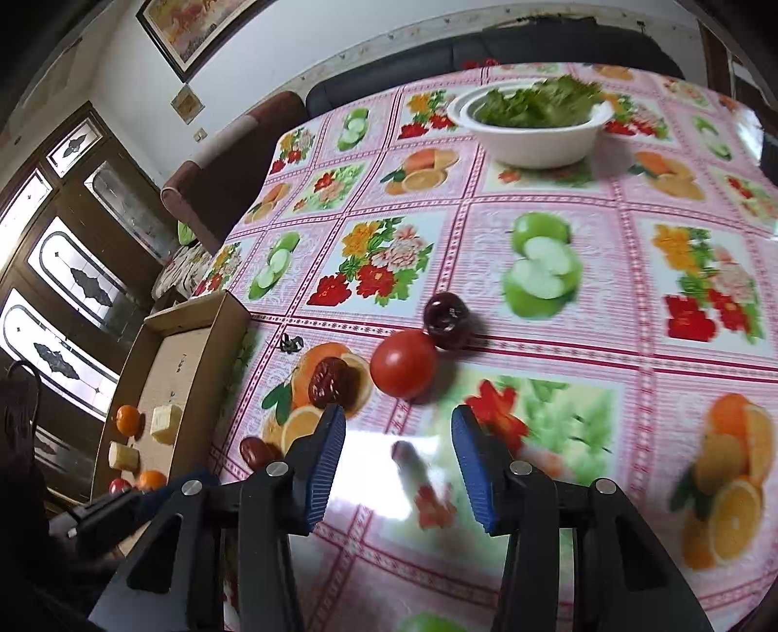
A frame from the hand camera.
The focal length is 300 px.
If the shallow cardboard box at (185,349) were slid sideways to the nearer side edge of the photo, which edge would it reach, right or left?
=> left
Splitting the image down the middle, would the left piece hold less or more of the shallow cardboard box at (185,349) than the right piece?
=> more
